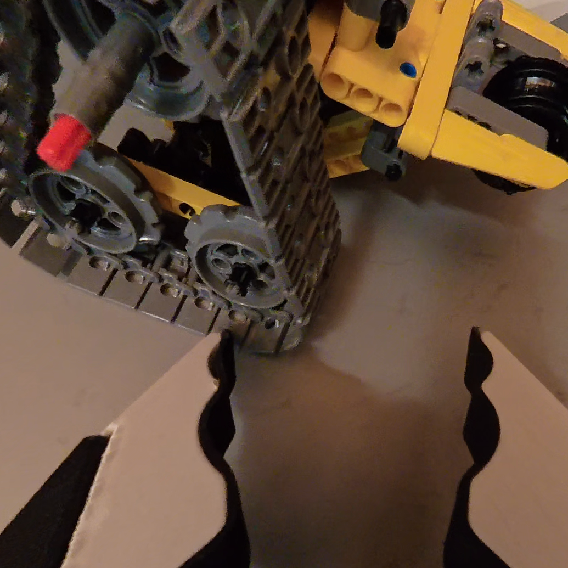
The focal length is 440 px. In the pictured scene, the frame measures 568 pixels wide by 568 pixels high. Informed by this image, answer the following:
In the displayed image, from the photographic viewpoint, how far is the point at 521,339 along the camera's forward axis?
6.85 inches

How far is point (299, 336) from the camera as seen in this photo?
0.154 meters

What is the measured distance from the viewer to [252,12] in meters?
0.091

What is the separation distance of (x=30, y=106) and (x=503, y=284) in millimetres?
170

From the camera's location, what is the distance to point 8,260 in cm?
16.5

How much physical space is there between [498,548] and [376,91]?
106mm

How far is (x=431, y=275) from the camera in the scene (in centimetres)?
18.4

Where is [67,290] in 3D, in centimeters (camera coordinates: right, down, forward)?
(-6.9, 0.5, 16.3)

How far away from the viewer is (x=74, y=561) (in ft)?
0.212

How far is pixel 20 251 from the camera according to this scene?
154 mm

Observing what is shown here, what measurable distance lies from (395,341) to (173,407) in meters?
0.096

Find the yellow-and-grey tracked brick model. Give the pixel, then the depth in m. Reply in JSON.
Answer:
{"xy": [177, 91], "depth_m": 0.104}

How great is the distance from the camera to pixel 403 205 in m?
0.199

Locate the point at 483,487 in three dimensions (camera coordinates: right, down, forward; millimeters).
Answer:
(36, 36, 69)

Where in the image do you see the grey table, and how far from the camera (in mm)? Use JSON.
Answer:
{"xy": [565, 365], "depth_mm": 170}
